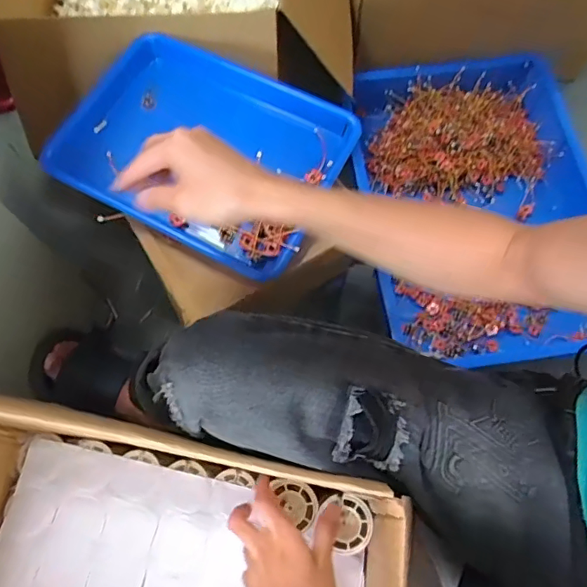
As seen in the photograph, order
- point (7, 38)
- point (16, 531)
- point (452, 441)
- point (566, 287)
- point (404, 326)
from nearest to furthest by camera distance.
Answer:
point (566, 287) → point (452, 441) → point (16, 531) → point (7, 38) → point (404, 326)

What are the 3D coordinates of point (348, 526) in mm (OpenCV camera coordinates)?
(55, 234, 496)

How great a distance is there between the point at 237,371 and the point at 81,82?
570 millimetres

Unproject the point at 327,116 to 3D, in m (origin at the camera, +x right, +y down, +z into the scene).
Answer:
(0.043, -0.223, 0.644)

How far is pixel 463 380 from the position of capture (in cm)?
47.1

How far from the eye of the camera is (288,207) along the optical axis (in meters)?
0.404

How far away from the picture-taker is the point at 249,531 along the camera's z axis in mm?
465

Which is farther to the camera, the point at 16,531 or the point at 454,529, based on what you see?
the point at 16,531

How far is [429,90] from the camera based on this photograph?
1.033m

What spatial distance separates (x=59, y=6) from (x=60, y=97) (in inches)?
10.76

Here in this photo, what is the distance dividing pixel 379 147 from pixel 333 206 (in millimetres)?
652

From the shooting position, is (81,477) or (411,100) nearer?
(81,477)

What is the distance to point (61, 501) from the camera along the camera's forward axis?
54.6 centimetres

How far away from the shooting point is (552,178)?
985 millimetres

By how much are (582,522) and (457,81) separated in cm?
88.1

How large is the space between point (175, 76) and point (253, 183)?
14.98 inches

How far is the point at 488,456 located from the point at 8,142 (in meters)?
1.081

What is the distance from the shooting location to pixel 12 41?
27.22 inches

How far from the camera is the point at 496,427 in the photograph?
43.2 centimetres

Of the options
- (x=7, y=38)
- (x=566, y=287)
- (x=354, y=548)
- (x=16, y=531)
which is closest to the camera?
(x=566, y=287)

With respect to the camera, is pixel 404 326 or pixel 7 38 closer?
pixel 7 38

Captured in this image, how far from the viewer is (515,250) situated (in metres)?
0.410

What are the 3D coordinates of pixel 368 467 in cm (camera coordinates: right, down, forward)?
(6.2, 14.3, 40.9)
